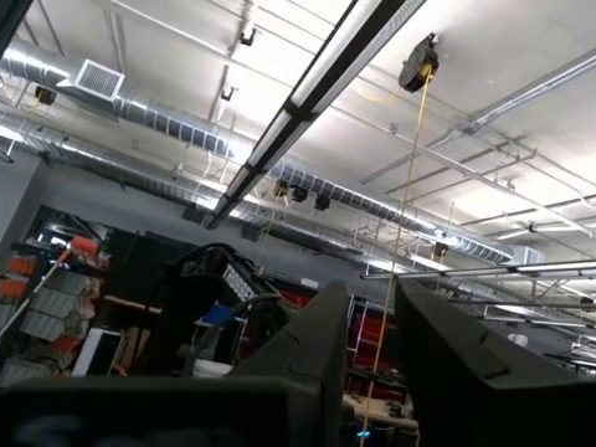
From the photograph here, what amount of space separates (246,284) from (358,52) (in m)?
1.36

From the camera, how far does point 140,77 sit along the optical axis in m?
3.53

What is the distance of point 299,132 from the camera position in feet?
7.75

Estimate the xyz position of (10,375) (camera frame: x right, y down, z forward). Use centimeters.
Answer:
(-150.2, 80.0, 221.1)

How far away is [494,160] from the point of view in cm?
334.2

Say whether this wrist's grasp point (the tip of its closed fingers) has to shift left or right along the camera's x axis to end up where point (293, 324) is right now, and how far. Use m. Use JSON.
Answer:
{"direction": "left", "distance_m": 0.020}

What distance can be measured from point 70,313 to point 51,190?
2912mm

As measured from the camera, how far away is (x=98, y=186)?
484.9 cm

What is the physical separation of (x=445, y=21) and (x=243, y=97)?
1.72 m

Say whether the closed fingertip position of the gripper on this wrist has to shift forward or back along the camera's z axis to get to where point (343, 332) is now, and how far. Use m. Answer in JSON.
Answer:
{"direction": "back", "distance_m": 0.027}

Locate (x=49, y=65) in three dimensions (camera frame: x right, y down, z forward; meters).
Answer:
(-1.947, -1.245, 3.301)

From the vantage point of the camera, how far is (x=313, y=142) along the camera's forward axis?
385.2 cm

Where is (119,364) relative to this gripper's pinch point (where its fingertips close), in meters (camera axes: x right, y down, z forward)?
(-0.993, 0.757, 2.167)

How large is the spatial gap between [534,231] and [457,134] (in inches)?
76.15

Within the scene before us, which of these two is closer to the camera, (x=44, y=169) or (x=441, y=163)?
(x=441, y=163)

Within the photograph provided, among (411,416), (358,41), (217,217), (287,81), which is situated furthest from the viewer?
(217,217)

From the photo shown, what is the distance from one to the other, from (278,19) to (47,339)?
7.503 ft

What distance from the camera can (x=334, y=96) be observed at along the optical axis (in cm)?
192.9

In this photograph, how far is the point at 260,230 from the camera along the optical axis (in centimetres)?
499.9

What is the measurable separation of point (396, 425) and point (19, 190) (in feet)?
14.82

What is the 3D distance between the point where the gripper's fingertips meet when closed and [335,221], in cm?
488.0

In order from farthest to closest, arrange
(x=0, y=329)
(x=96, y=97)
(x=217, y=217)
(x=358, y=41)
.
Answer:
1. (x=217, y=217)
2. (x=96, y=97)
3. (x=0, y=329)
4. (x=358, y=41)

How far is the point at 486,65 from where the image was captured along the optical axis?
2436 millimetres

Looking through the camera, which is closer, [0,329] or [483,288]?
[0,329]

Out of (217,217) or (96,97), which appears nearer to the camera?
(96,97)

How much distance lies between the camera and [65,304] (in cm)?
231.9

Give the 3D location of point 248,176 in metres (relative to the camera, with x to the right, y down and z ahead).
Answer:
(-0.391, -0.380, 3.330)
